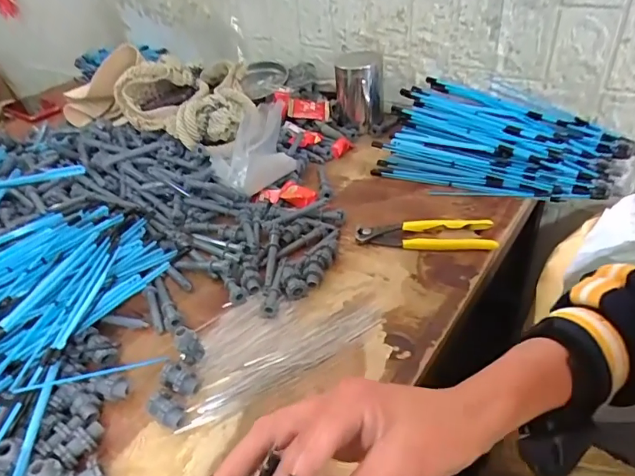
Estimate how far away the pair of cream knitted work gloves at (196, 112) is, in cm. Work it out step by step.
Edge pixels: (114, 94), (254, 107)
Real span across the line of sight ≈ 22.5 cm
Span in pixels = √((254 - 114)² + (107 - 94)²) = 141 px
Focal length ≈ 460 px
Depth = focal length · real span / span in pixels = 460 · 22.5 / 141 = 73.4 cm
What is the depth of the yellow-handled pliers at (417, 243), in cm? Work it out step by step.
Edge pixels: (355, 239), (495, 240)
Real span across the line of sight ≈ 17.0 cm
Span in pixels = √((495 - 355)² + (240 - 239)²) = 140 px
Depth = focal length · real span / span in pixels = 460 · 17.0 / 140 = 55.9 cm
